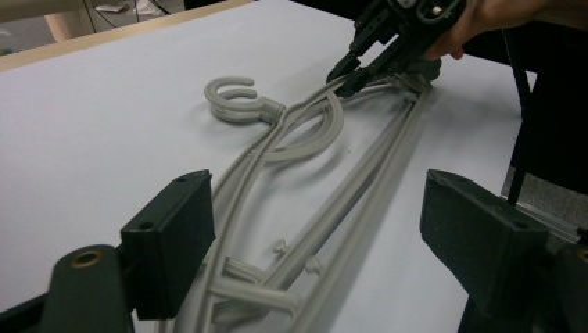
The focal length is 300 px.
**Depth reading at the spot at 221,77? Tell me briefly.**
Maybe 376 millimetres.

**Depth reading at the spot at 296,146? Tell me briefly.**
Maybe 285 millimetres.

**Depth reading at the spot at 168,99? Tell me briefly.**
Maybe 329 millimetres.

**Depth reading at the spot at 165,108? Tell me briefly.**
Maybe 315 millimetres.

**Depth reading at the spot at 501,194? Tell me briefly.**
Maybe 275 millimetres.

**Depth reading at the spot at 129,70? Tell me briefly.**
Maybe 368 millimetres.

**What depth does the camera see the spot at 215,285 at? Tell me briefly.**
Maybe 175 millimetres.

